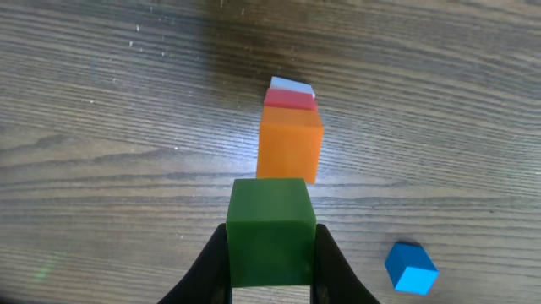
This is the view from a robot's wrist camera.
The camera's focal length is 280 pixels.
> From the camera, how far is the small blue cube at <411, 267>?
208 mm
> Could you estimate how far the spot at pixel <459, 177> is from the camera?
203 mm
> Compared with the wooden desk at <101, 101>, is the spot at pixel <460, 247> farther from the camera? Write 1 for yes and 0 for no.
1
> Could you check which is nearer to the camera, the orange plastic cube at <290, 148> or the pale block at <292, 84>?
the orange plastic cube
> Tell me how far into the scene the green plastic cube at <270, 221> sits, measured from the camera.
82 mm
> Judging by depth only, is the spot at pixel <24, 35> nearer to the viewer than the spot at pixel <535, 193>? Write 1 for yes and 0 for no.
1
